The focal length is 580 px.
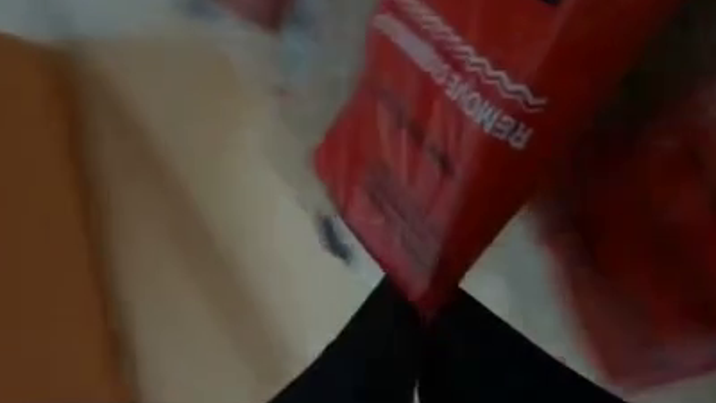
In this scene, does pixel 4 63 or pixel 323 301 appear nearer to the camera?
pixel 323 301

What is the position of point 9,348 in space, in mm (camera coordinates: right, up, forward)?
(-126, -53, 211)

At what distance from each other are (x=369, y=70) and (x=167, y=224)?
15.6cm

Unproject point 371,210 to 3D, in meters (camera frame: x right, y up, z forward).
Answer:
(0.002, -0.002, 0.097)

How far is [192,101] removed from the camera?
207mm

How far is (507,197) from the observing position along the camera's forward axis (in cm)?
8.4

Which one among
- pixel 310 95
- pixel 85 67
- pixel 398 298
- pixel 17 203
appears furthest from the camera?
pixel 85 67

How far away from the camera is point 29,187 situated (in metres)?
0.220

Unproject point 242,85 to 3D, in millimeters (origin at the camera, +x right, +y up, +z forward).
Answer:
(-37, 38, 189)

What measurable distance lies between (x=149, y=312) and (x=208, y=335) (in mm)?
42

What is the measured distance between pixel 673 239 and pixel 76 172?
227mm

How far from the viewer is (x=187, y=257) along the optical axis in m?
0.225

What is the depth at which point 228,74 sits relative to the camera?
0.192 meters

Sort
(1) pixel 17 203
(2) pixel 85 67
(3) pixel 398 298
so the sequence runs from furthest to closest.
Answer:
(2) pixel 85 67 → (1) pixel 17 203 → (3) pixel 398 298

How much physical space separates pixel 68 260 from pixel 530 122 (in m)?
0.208

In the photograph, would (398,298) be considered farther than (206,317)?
No

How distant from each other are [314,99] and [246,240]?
2.32 inches

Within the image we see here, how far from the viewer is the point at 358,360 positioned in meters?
0.069

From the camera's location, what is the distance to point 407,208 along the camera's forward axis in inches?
3.61

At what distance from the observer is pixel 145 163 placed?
233mm

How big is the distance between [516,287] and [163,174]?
14.7 cm

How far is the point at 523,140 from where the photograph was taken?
0.081 meters

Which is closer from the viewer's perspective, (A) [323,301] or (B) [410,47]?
(B) [410,47]
